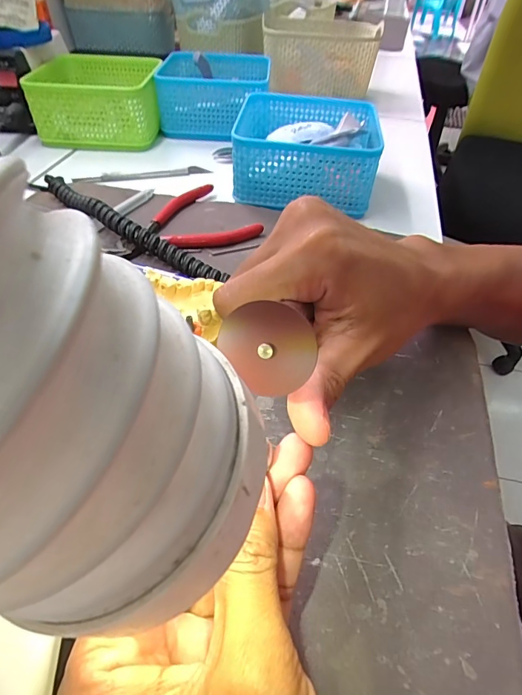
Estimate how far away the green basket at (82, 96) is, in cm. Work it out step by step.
Opposite edges: (26, 102), (157, 102)
Physical size across the line of sight: about 15.5 cm
Apparent size = 157 - 26 = 131 px
Focal length: about 420 px
Distance = focal length * physical size / apparent size = 420 * 15.5 / 131 = 49.7 cm
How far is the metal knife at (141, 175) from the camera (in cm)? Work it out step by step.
Opposite edges: (72, 181), (207, 169)
Physical size across the line of sight: about 13.9 cm
Apparent size = sqrt((207 - 72)^2 + (181 - 169)^2) = 136 px
Distance = focal length * physical size / apparent size = 420 * 13.9 / 136 = 42.9 cm
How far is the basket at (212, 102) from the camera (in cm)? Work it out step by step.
Opposite edges: (155, 87), (268, 87)
Physical size across the line of sight: about 14.1 cm
Apparent size = 268 - 155 = 113 px
Distance = focal length * physical size / apparent size = 420 * 14.1 / 113 = 52.4 cm
